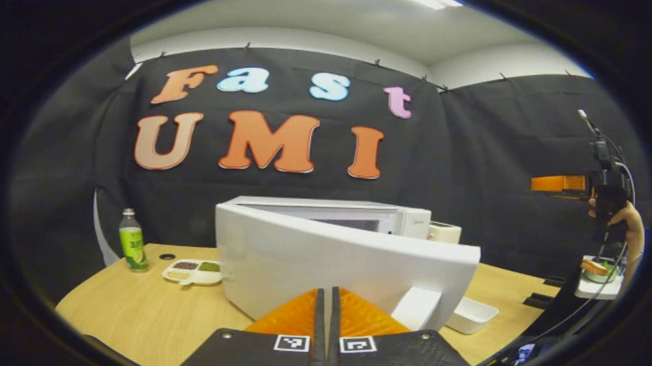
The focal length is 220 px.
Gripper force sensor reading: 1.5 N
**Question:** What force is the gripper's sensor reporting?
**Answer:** 1.5 N

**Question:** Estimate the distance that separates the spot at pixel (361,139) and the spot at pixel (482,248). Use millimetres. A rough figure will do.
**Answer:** 967 mm.

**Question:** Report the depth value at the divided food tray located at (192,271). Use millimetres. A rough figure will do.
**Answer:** 489 mm.

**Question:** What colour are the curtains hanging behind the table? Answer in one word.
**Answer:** Black

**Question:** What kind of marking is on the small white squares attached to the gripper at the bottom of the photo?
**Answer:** Black-and-white square marker patterns

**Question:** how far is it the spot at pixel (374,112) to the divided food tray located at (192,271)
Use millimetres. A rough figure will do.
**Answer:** 1157 mm.

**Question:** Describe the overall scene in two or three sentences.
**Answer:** A white microwave with its door open sits on a wooden table, with a bottle and a divided tray of food to its left. Black curtains hang behind it, decorated with large colourful letters. A gripper reaches in from the bottom, and at the right a hand is near another device with an orange tip.

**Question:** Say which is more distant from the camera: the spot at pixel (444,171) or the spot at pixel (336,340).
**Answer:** The spot at pixel (444,171).

